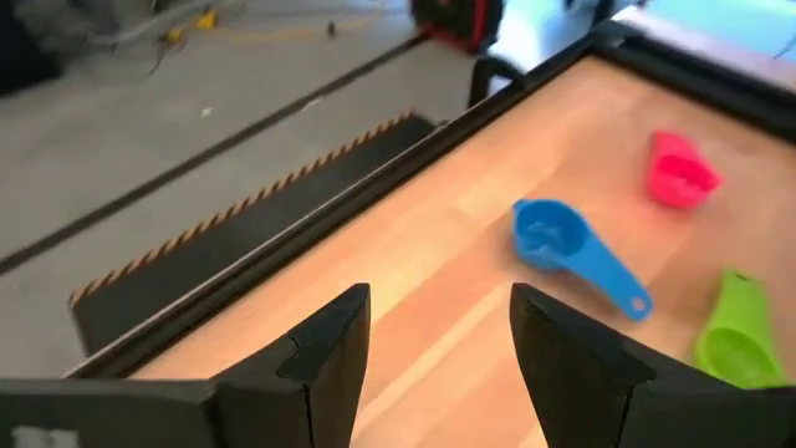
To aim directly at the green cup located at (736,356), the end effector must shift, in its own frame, down.
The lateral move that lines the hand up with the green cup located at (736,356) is 25 cm to the right.
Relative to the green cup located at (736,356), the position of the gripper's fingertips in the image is higher.
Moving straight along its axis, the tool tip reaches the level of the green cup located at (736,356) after 16 cm.
